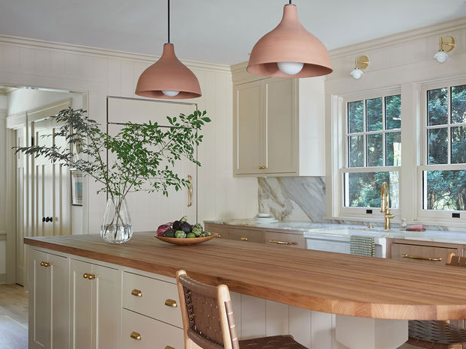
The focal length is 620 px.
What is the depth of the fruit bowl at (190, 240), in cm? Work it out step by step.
Edge pixels: (156, 238), (218, 237)
Actual size ≈ 34.8 cm
Apparent size = sqrt((218 - 156)^2 + (238 - 237)^2) = 62 px
Depth = focal length * actual size / apparent size = 620 * 34.8 / 62 = 348.0 cm
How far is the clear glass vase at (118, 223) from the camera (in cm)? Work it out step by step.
Edge pixels: (116, 197), (116, 243)
Actual size ≈ 27.5 cm
Apparent size = 243 - 197 = 46 px
Depth = focal length * actual size / apparent size = 620 * 27.5 / 46 = 370.7 cm
